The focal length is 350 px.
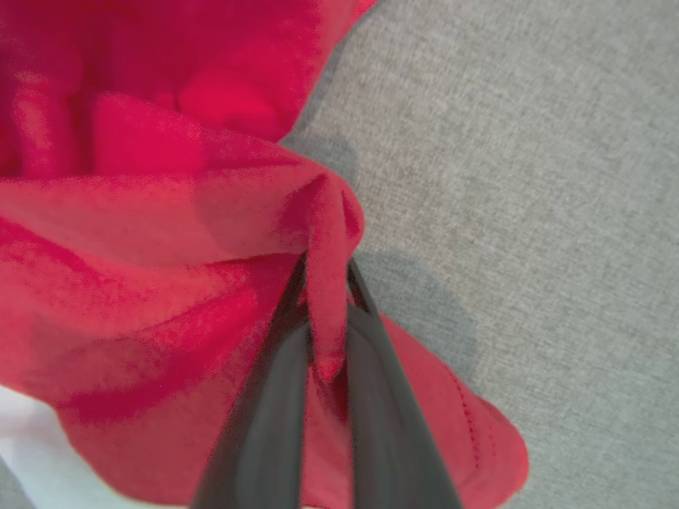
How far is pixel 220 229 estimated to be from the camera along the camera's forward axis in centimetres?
10.1

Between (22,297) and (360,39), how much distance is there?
0.141 m

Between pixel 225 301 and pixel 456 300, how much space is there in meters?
0.078

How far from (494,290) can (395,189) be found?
1.91 inches

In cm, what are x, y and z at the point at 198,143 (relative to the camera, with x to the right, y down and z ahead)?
(-4.1, -3.3, 9.7)

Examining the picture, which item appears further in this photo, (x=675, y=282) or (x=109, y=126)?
(x=675, y=282)

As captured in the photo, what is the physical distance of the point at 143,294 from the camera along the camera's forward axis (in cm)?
11.3

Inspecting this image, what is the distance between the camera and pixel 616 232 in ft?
0.396

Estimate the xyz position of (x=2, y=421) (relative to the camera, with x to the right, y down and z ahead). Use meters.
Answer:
(-0.129, 0.065, 0.119)

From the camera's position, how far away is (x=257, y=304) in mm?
113

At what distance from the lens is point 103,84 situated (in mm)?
99

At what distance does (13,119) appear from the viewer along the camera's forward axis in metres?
0.092

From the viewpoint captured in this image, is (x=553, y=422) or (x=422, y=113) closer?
(x=422, y=113)

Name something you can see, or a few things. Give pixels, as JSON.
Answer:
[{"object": "garment", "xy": [96, 232]}]

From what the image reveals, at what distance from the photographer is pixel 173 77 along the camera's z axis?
10.1 cm

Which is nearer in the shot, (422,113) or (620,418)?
(422,113)

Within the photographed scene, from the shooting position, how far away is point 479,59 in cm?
10.7

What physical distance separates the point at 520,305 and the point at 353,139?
0.262ft
